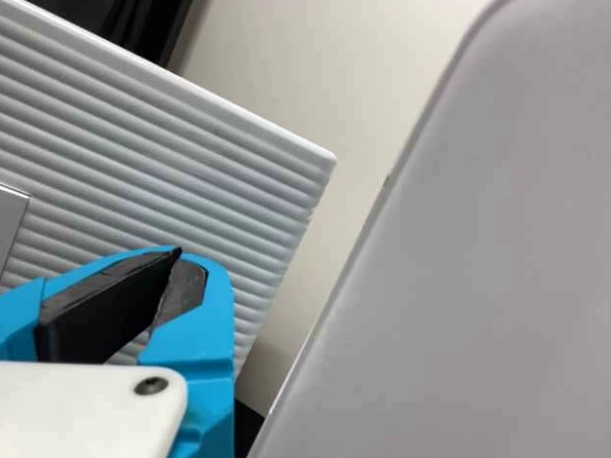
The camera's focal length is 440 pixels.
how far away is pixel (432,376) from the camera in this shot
Around 13.6cm.
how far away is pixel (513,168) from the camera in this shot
Around 12.9cm.
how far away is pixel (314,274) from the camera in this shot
Around 52.8cm.
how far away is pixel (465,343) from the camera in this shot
Around 13.4cm.
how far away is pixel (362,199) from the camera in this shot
Around 50.8cm.
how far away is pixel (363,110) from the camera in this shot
Around 51.2cm.
